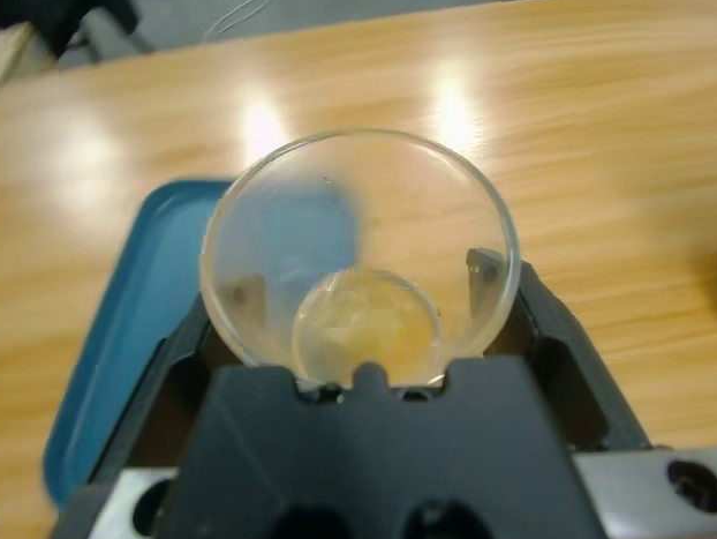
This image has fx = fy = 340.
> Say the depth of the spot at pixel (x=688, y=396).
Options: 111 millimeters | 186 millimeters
186 millimeters
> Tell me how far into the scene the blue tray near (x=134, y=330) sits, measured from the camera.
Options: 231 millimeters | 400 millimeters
231 millimeters
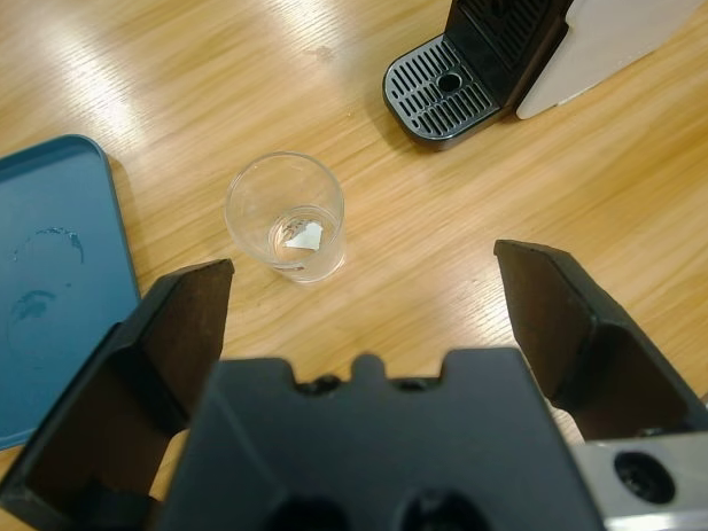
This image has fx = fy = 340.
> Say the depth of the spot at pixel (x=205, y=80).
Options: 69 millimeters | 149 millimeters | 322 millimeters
322 millimeters
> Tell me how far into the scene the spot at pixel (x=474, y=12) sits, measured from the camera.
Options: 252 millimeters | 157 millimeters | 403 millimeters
252 millimeters
